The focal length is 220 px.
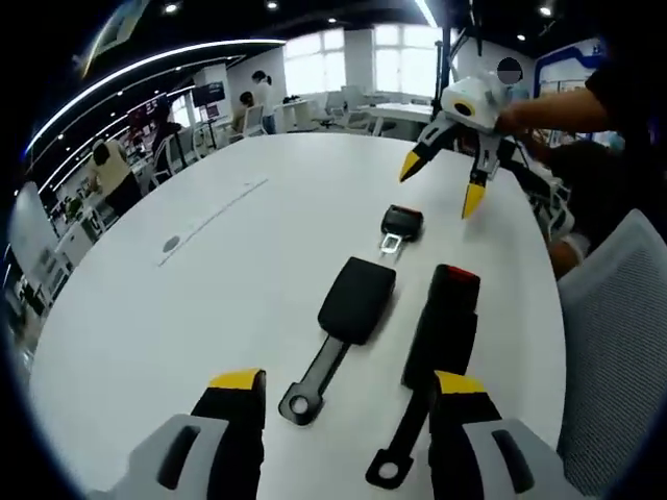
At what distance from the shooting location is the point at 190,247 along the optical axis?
29.6 centimetres

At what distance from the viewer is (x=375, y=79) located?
9.786 ft

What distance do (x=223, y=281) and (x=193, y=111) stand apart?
198.49 inches

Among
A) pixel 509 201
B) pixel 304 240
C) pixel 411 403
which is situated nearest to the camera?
pixel 411 403

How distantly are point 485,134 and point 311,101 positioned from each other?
4.249 meters

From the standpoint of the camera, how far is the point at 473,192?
0.247 metres

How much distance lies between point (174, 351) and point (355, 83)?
466.0cm

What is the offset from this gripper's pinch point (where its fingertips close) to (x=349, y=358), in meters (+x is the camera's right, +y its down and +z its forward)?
(0.002, 0.021, 0.063)

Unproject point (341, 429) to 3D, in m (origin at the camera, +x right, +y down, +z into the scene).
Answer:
(-0.001, 0.126, 0.136)

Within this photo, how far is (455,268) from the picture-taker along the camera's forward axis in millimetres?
204

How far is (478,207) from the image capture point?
1.121 feet

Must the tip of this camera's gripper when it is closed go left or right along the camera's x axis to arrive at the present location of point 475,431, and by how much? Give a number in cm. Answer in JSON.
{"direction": "right", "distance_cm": 4.2}

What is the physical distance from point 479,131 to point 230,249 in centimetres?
39.2

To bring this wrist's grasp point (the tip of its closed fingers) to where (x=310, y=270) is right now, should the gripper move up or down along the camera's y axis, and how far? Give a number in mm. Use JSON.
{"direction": "up", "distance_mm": 54}

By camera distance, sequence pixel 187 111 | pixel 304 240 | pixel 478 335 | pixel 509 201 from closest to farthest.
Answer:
pixel 478 335 → pixel 304 240 → pixel 509 201 → pixel 187 111

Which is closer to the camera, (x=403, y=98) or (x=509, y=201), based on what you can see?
(x=509, y=201)

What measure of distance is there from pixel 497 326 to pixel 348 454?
0.619 ft

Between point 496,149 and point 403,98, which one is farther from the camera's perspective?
point 403,98

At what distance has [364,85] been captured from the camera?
311.6 centimetres

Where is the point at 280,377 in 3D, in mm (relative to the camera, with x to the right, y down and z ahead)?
(-53, 95, 167)

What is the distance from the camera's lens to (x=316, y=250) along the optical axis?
27.4 cm

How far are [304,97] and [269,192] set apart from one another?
4707 mm

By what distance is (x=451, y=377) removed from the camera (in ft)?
0.289

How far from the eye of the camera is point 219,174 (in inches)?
20.27

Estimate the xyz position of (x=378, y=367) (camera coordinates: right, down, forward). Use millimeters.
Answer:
(30, 86, 172)

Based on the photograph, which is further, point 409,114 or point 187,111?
point 187,111

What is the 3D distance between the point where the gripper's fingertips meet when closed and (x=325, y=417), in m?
0.068
